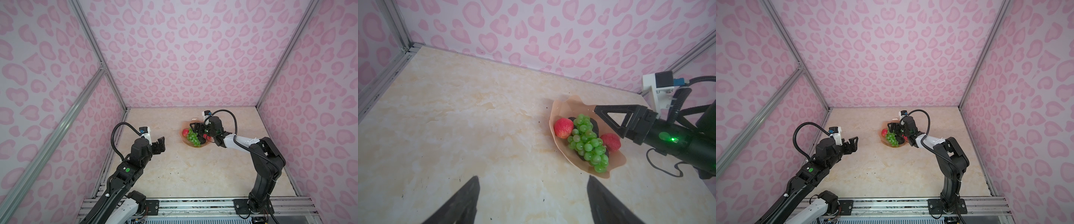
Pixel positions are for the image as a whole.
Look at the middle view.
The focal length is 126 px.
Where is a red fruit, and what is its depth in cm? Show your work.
Pixel: (563, 128)
Edges: (559, 137), (566, 118)
Size in pixels = sqrt((566 - 559)^2 + (137 - 118)^2) = 20 px
Physical size: about 5.7 cm
Depth = focal length * physical size / size in pixels = 126 * 5.7 / 20 = 35.9 cm
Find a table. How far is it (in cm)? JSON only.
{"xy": [455, 116], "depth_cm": 35.1}
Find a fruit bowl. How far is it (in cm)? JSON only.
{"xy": [567, 108], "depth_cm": 44.6}
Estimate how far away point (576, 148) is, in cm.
34.3
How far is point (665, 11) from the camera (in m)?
0.462
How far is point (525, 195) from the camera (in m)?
0.295
